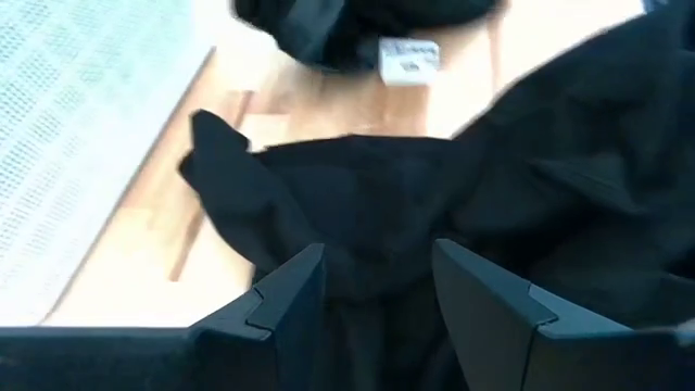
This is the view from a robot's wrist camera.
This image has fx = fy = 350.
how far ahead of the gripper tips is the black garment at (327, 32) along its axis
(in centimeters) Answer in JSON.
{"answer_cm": 22.9}
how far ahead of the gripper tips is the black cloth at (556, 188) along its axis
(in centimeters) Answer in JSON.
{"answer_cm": 6.4}
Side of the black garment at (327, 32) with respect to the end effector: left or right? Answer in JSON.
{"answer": "left"}
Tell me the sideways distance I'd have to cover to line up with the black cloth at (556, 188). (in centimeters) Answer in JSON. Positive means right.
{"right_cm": 8.9}
